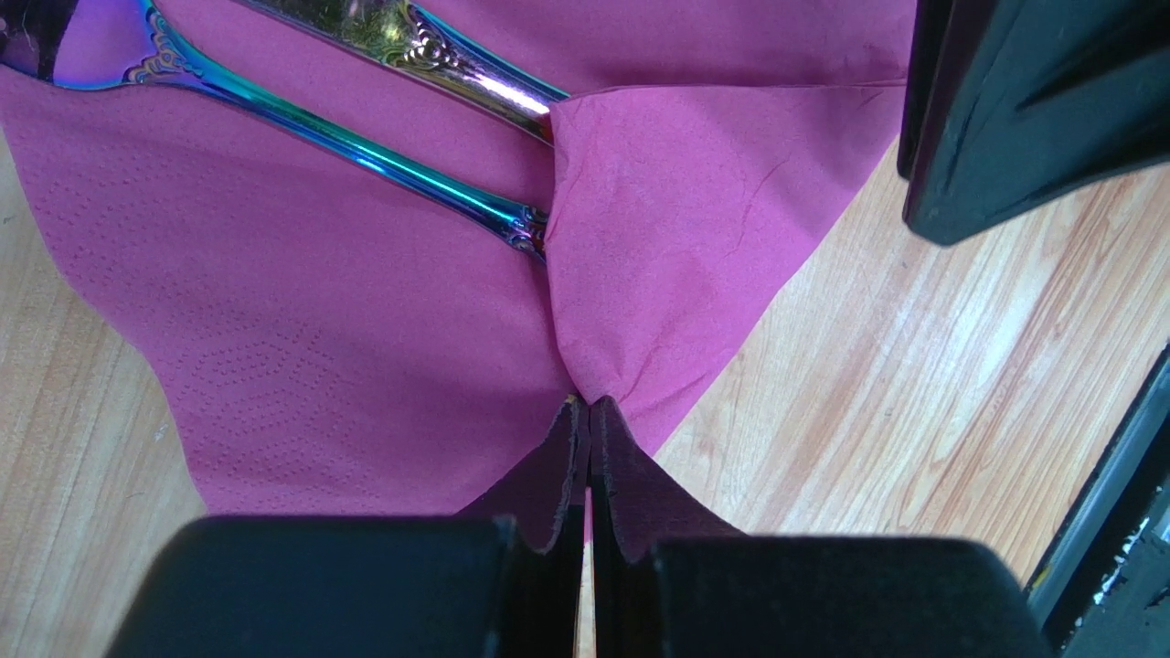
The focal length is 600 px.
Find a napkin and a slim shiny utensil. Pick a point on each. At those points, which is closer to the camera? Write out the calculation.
Napkin: pixel (367, 345), depth: about 13.3 cm
Slim shiny utensil: pixel (123, 48), depth: about 11.0 cm
Compare the depths: 11.0 < 13.3
Closer: slim shiny utensil
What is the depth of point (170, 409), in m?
0.125
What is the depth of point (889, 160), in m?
0.163
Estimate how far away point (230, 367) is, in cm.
12.5
